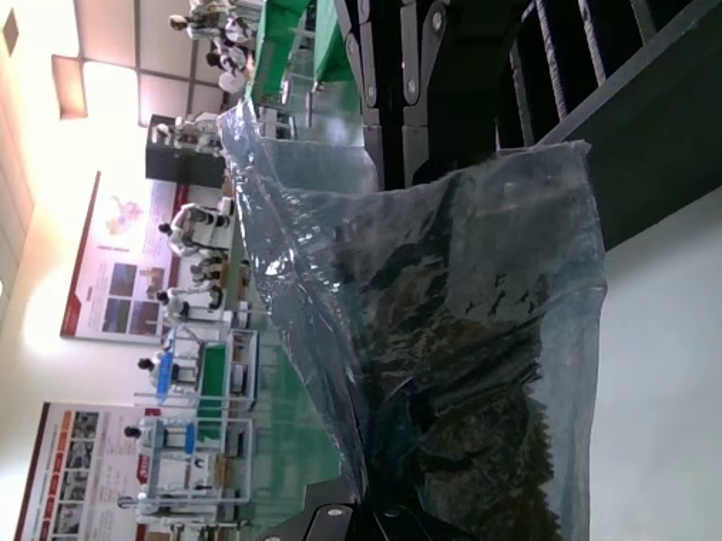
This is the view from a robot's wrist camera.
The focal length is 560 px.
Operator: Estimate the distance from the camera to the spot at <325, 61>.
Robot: 1.83 metres.
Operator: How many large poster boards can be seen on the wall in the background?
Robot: Two poster boards
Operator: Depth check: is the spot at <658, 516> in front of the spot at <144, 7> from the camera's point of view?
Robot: Yes.
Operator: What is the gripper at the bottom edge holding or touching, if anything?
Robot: It is touching a translucent, crinkled plastic bag.
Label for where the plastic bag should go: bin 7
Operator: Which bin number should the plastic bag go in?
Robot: The plastic bag should go in bin 7.
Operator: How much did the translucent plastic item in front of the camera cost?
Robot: Can't tell from the photo
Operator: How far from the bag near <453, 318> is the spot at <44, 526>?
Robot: 7.54 metres.
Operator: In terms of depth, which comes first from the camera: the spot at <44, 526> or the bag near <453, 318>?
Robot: The bag near <453, 318>.
